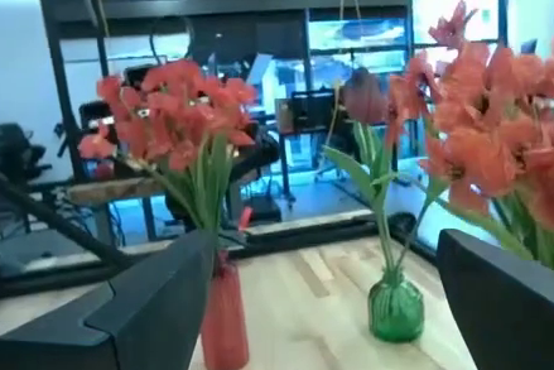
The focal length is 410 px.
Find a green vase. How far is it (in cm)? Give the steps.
Pixel: (395, 297)
Edges: (396, 272), (396, 342)
Apparent size = 342 - 272 = 70 px
Actual size ≈ 8.0 cm
Depth = focal length · actual size / apparent size = 410 · 8.0 / 70 = 46.9 cm
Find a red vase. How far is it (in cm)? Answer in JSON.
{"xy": [225, 341], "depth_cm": 44.4}
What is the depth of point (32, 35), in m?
3.505
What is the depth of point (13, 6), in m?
3.446
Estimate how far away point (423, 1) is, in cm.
484.0
